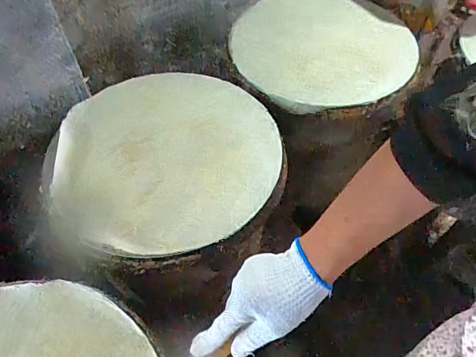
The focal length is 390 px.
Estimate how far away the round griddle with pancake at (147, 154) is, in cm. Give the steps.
Edge pixels: (43, 165), (282, 165)
Actual size ≈ 40.0 cm
Size in the image = 282 - 43 = 239 px
Distance from the camera = focal length × actual size / size in the image = 390 × 40.0 / 239 = 65.3 cm
